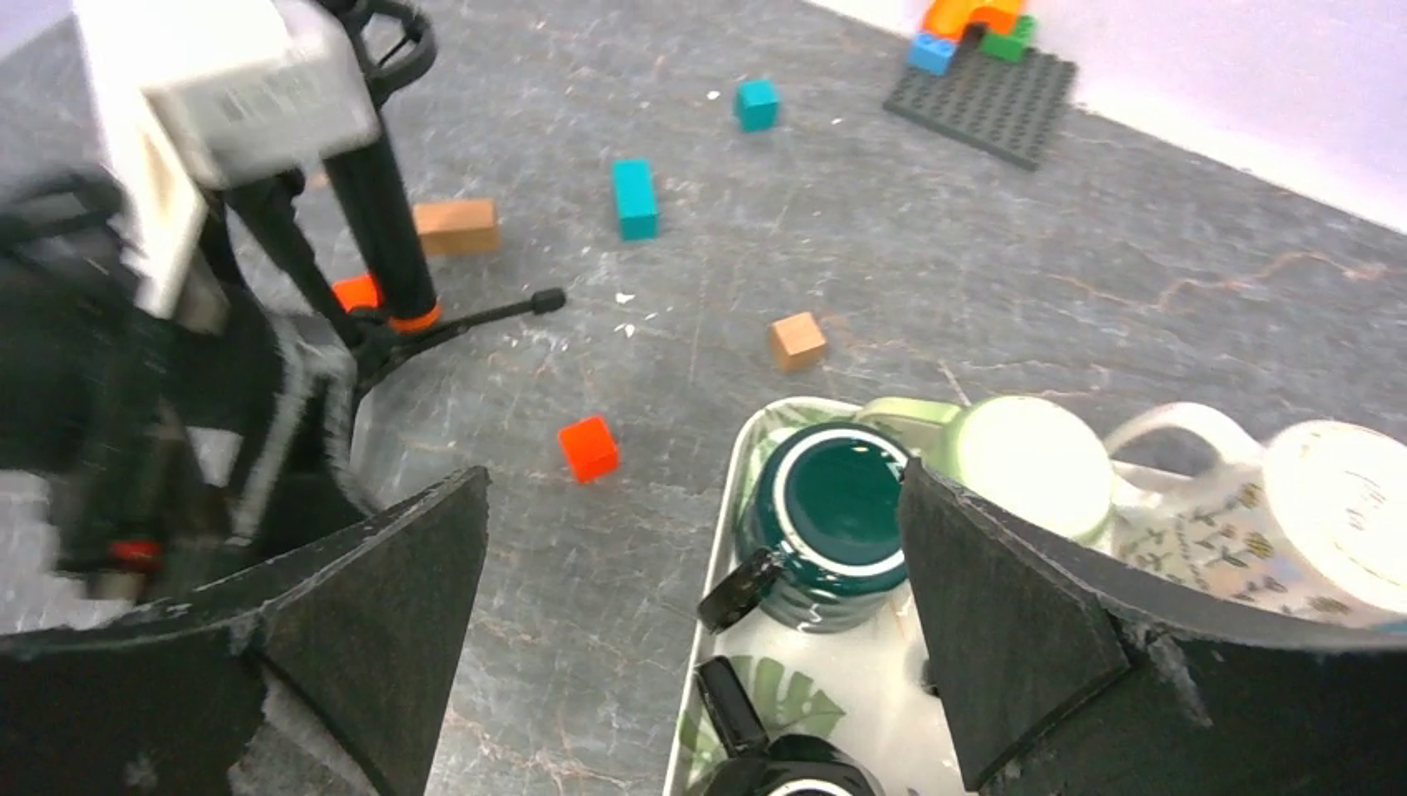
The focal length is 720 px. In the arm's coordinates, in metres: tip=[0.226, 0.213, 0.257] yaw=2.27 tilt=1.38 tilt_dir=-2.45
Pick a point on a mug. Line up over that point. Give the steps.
Mug: at (818, 572)
Spot straight below the gripper: (668, 659)
Offset right in the image ≈ 0.062 m
Offset up in the image ≈ 0.024 m
Image right, in the arm's axes = (cos(yaw), sin(yaw)) = (cos(2.27), sin(2.27)) = (-0.644, 0.765)
Image up, in the arm's axes = (-sin(yaw), cos(yaw)) = (-0.765, -0.644)
Move = offset right · image right + offset up · image up = 0.062 · (-0.644, 0.765) + 0.024 · (-0.765, -0.644) = (-0.058, 0.032) m
Target = tip + move = (0.226, 0.213) + (-0.058, 0.032) = (0.168, 0.245) m
Length of the move = √((-0.058)² + 0.032²) = 0.066 m
Lined up before the move (within 0.02 m)? 0.066 ≥ 0.02, so no
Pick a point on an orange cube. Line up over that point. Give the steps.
Orange cube: at (588, 446)
Spot straight below the gripper: (668, 659)
Offset right in the image ≈ -0.047 m
Offset up in the image ≈ 0.107 m
Image right, in the arm's axes = (cos(yaw), sin(yaw)) = (cos(2.27), sin(2.27)) = (-0.644, 0.765)
Image up, in the arm's axes = (-sin(yaw), cos(yaw)) = (-0.765, -0.644)
Move = offset right · image right + offset up · image up = -0.047 · (-0.644, 0.765) + 0.107 · (-0.765, -0.644) = (-0.052, -0.105) m
Target = tip + move = (0.226, 0.213) + (-0.052, -0.105) = (0.174, 0.108) m
Length of the move = √((-0.052)² + (-0.105)²) = 0.117 m
Lined up before the move (within 0.02 m)? 0.117 ≥ 0.02, so no
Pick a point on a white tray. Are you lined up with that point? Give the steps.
White tray: at (833, 684)
Spot straight below the gripper: (668, 659)
Offset right in the image ≈ 0.084 m
Offset up in the image ≈ -0.012 m
Image right, in the arm's axes = (cos(yaw), sin(yaw)) = (cos(2.27), sin(2.27)) = (-0.644, 0.765)
Image up, in the arm's axes = (-sin(yaw), cos(yaw)) = (-0.765, -0.644)
Move = offset right · image right + offset up · image up = 0.084 · (-0.644, 0.765) + (-0.012) · (-0.765, -0.644) = (-0.045, 0.072) m
Target = tip + move = (0.226, 0.213) + (-0.045, 0.072) = (0.181, 0.285) m
Length of the move = √((-0.045)² + 0.072²) = 0.085 m
Lined up (within 0.02 m)? 0.085 ≥ 0.02, so no
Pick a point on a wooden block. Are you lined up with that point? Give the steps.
Wooden block: at (457, 224)
Spot straight below the gripper: (668, 659)
Offset right in the image ≈ -0.142 m
Offset up in the image ≈ 0.259 m
Image right, in the arm's axes = (cos(yaw), sin(yaw)) = (cos(2.27), sin(2.27)) = (-0.644, 0.765)
Image up, in the arm's axes = (-sin(yaw), cos(yaw)) = (-0.765, -0.644)
Move = offset right · image right + offset up · image up = -0.142 · (-0.644, 0.765) + 0.259 · (-0.765, -0.644) = (-0.107, -0.275) m
Target = tip + move = (0.226, 0.213) + (-0.107, -0.275) = (0.119, -0.062) m
Length of the move = √((-0.107)² + (-0.275)²) = 0.295 m
Lined up (within 0.02 m)? 0.295 ≥ 0.02, so no
